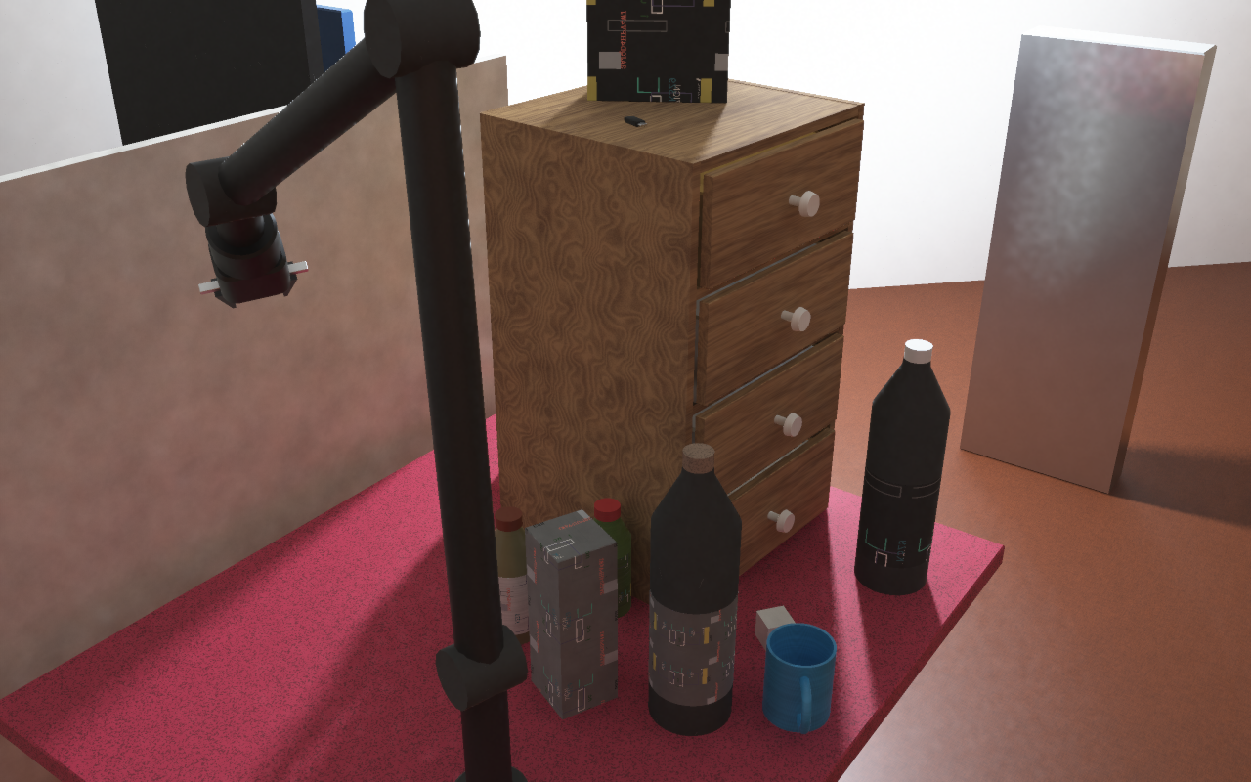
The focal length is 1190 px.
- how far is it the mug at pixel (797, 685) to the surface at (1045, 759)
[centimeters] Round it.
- Approximately 125 cm
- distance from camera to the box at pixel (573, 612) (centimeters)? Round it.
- Approximately 118 cm
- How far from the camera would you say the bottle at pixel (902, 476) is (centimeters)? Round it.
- Approximately 135 cm
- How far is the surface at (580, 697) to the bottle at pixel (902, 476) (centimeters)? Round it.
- Approximately 44 cm
